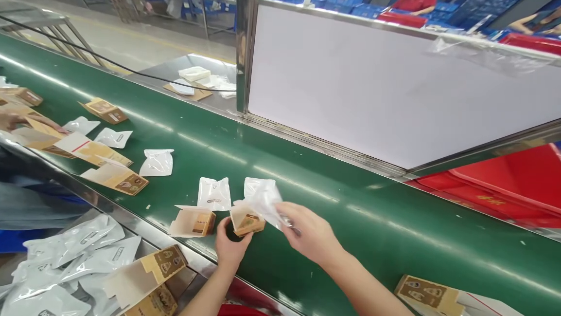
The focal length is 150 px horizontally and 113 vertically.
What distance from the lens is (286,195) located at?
0.54 meters

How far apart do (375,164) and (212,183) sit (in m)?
0.66

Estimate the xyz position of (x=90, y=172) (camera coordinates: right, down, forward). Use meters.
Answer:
(-0.483, 0.049, 0.305)

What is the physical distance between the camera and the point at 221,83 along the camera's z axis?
35.40 inches

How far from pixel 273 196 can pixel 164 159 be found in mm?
475

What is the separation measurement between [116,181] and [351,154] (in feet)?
2.73

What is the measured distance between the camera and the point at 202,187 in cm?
45.3

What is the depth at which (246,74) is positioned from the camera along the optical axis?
21.40 inches

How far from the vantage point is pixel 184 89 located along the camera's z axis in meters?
0.73

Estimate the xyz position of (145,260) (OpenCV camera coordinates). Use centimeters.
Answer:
(-25.4, 25.9, 23.5)

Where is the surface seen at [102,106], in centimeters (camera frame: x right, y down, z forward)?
(-72.8, -28.6, 51.7)

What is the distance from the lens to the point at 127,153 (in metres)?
0.50

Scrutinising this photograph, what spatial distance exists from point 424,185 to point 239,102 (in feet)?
2.90

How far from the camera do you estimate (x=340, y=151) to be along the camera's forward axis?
0.72 m

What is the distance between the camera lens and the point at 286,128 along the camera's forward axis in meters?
0.75

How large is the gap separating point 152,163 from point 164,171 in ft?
0.22

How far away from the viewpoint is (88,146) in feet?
1.05
